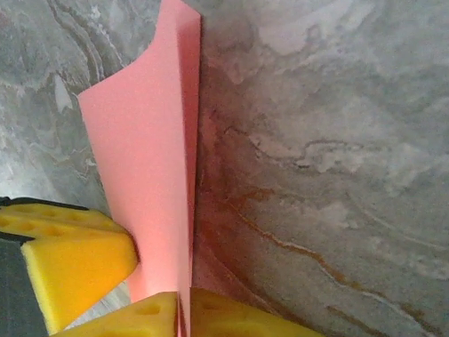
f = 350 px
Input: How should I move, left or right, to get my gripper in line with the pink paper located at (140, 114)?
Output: left
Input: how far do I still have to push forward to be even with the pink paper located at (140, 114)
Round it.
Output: 3 cm
